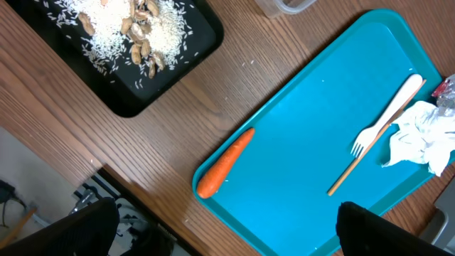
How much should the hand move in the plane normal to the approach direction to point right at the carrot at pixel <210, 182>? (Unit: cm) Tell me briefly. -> Shift 2.7 centimetres left and 16.1 centimetres down.
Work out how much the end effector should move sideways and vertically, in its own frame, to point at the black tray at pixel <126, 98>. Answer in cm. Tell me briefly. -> Move 15.1 centimetres left and 3.8 centimetres down.
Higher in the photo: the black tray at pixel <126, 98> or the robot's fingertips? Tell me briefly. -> The black tray at pixel <126, 98> is higher in the photo.
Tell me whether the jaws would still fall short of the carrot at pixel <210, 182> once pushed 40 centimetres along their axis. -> nope
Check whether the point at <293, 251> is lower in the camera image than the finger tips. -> Yep.
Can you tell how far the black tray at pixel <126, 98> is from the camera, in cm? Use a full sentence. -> The black tray at pixel <126, 98> sits 34.2 centimetres from the camera.
